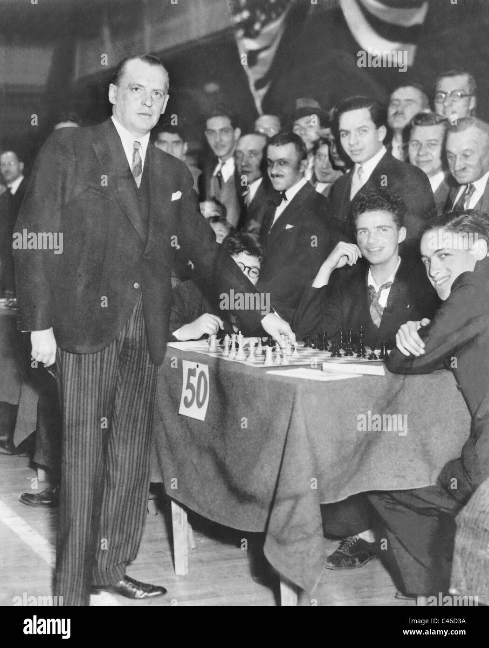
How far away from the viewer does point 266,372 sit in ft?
8.35

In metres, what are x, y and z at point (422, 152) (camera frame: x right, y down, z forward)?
(0.79, -0.76, 3.29)

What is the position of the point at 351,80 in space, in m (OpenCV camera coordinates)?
(0.47, -1.08, 3.28)

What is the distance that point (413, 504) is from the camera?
268 centimetres

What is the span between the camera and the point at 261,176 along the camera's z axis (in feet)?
12.0

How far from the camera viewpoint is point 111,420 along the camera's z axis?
2807 mm

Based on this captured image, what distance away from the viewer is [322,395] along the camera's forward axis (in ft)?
7.99

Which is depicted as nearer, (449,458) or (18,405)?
(449,458)

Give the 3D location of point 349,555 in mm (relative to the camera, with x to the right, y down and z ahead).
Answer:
(441, 975, 3104)

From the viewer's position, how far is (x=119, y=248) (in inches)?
110

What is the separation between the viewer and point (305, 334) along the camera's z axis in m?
3.24

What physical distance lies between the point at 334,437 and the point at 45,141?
5.11ft

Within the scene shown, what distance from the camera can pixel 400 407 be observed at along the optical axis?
259 cm

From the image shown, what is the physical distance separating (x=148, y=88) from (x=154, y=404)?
124cm

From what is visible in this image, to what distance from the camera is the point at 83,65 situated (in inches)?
119

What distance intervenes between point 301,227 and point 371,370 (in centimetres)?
109

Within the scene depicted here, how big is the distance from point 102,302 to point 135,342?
0.65 feet

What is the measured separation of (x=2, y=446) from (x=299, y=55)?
277cm

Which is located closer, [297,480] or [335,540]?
[297,480]

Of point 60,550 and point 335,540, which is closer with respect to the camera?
point 60,550

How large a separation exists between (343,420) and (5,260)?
1.75 metres
